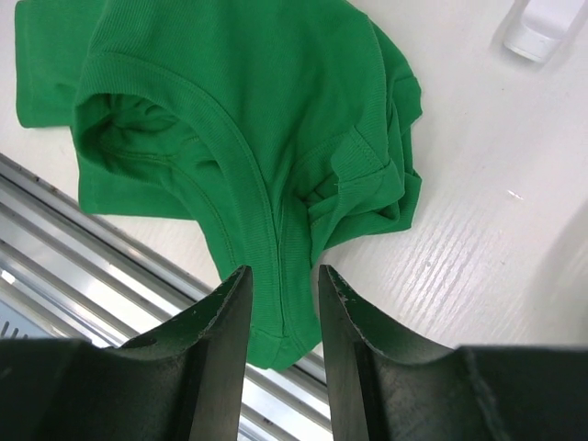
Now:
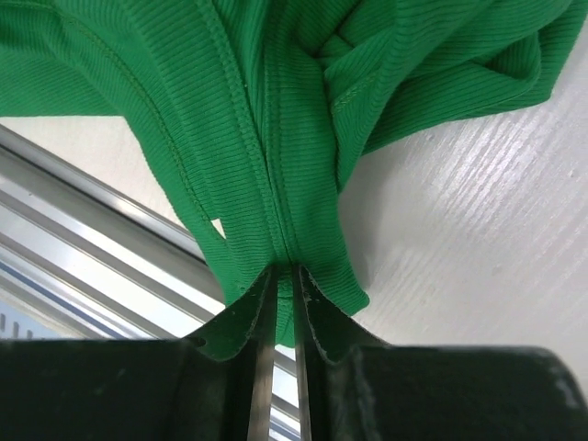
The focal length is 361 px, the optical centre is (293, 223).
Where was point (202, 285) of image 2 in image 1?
hidden
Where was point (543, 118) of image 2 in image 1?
[410, 237]
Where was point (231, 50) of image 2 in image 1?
[268, 198]
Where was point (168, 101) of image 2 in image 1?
[230, 216]
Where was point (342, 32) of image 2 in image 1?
[317, 190]
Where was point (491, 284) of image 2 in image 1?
hidden
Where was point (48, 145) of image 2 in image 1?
[133, 233]
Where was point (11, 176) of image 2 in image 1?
[98, 251]
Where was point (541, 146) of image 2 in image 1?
[411, 250]
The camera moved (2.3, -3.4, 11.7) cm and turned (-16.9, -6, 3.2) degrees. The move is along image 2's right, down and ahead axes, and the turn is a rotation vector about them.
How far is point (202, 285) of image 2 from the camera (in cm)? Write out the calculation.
In image 1: hidden, so can't triangulate
Depth: about 19.3 cm
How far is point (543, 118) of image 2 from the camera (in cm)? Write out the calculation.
In image 1: (410, 237)
Lens distortion: small
Corrected for the turn = (410, 237) rotated by (16.9, 6, -3.2) degrees = (456, 118)
Disparity in x = 456 - 543 = -87 px
Pixels from centre = 456 - 293 = 163 px
Depth = (focal length * move right - pixels from centre * move ahead) / disparity = (361 * 2.3 - 163 * 11.7) / (-87) = (830.3 - 1907.1) / (-87) = -1076.8 / (-87) = 12.4 cm
